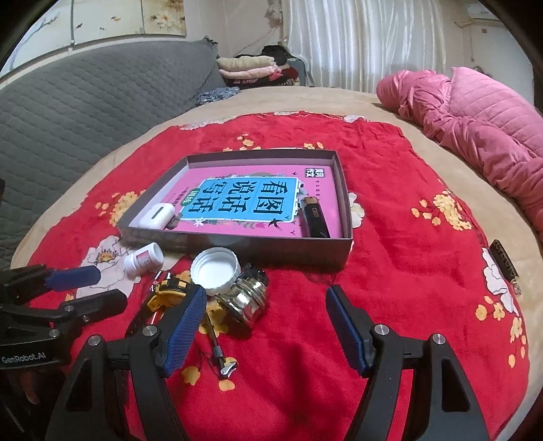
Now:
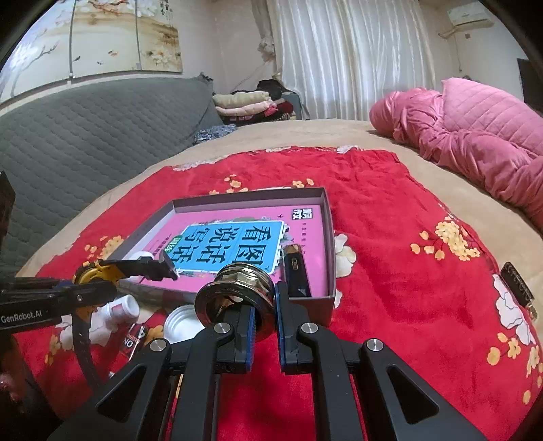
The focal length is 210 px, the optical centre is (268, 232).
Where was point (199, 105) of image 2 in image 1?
[202, 68]
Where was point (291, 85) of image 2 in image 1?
[296, 53]
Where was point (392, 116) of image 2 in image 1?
[399, 93]
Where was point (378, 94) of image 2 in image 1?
[385, 69]
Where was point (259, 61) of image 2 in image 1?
[265, 28]
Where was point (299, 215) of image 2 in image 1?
[312, 174]
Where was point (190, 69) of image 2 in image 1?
[195, 33]
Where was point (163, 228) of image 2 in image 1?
[179, 182]
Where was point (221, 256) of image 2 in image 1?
[243, 206]
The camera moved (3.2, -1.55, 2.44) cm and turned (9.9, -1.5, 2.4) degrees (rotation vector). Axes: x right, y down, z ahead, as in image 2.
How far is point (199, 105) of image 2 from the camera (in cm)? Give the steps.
Match in image 1: (202, 68)
Lens distortion: too large to triangulate
Depth ≈ 137.2 cm
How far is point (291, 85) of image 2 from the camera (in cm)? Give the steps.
Match in image 1: (296, 53)
Lens distortion: too large to triangulate
Depth ≈ 219.3 cm
